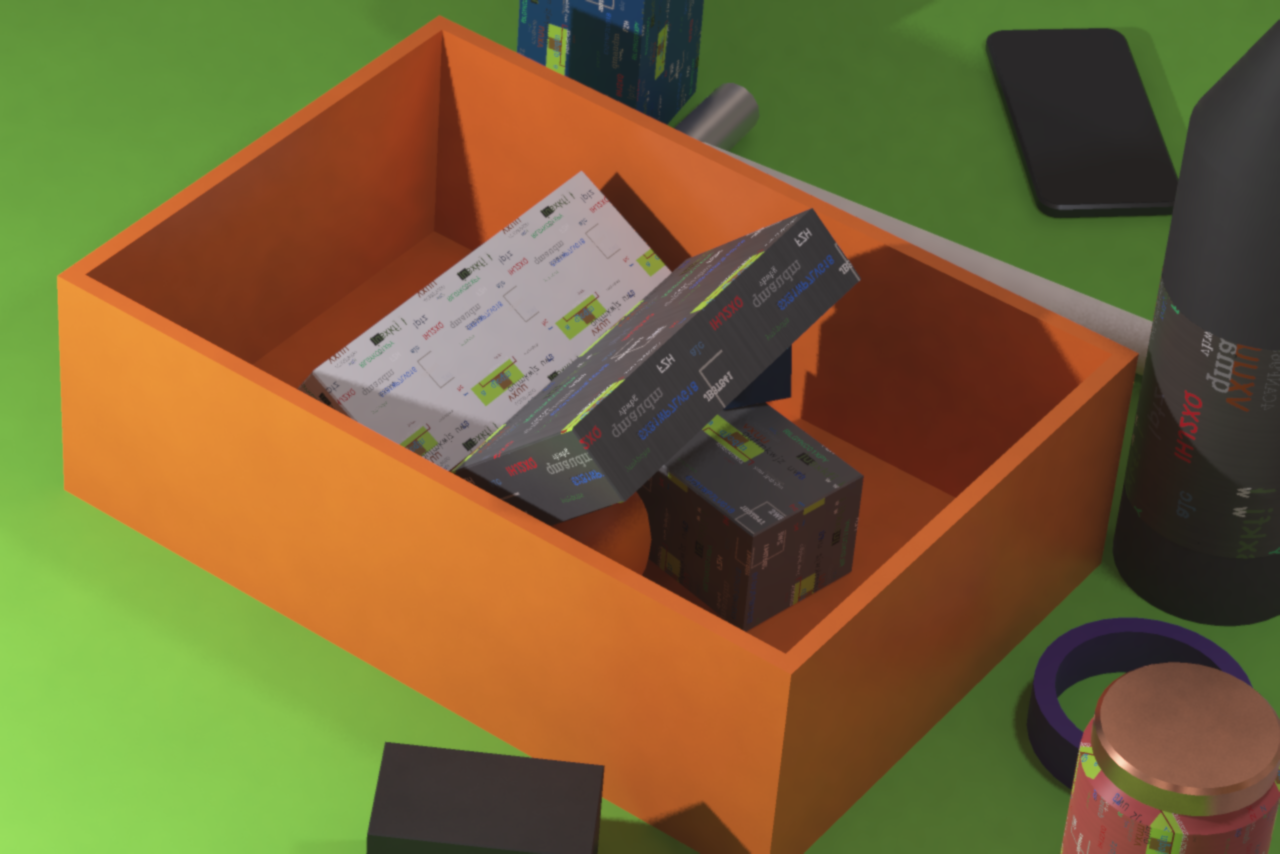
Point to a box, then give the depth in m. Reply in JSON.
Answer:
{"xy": [493, 327], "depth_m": 1.832}

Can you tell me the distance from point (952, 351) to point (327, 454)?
0.959 ft

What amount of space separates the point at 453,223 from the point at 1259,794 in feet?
1.84

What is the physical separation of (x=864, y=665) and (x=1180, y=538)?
0.660ft

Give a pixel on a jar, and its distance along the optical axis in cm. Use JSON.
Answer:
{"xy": [1176, 767], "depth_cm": 160.4}

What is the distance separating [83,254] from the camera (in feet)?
6.51

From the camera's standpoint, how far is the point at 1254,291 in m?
1.72

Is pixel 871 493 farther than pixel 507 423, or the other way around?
pixel 871 493

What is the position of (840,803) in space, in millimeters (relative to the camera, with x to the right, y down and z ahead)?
(82, 155, 1723)

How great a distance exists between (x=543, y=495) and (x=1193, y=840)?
11.62 inches

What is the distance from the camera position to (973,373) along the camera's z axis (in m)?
1.84

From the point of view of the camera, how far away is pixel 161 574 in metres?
1.82

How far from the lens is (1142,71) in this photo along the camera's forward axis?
2.16 metres

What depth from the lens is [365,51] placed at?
2.13 metres

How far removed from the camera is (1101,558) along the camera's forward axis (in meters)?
1.86

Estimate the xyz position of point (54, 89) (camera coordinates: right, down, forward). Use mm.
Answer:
(-291, -168, 2086)

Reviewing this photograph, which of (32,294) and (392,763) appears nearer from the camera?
(392,763)

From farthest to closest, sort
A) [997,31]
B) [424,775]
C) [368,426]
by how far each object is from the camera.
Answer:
[997,31] → [368,426] → [424,775]

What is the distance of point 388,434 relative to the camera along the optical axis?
177.9 cm
